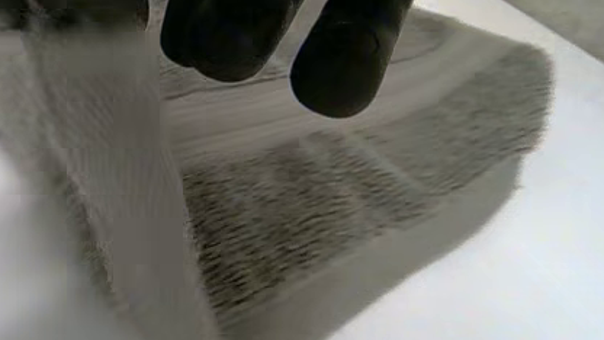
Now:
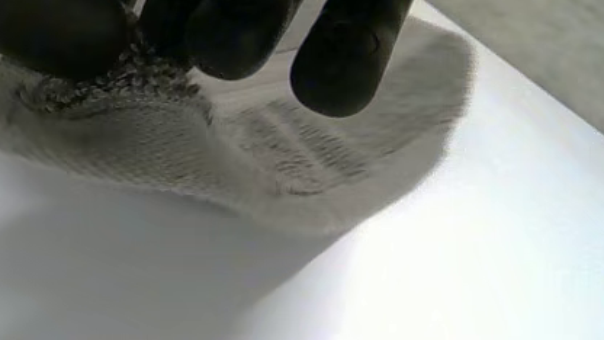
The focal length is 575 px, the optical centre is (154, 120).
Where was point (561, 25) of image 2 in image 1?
out of view
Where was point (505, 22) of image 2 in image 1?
out of view
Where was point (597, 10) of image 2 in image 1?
out of view
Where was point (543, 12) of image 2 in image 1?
out of view
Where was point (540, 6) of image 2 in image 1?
out of view
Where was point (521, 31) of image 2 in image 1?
out of view
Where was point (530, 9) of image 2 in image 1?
out of view
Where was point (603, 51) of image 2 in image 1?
out of view
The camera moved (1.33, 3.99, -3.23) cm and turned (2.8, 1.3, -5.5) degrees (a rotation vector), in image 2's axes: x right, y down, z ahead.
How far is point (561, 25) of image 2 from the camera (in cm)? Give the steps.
Match in image 1: out of view, so can't triangulate
Depth by eye ≈ 57.8 cm
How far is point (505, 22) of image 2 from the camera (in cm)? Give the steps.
Match in image 1: out of view, so can't triangulate
Depth by eye ≈ 61.0 cm
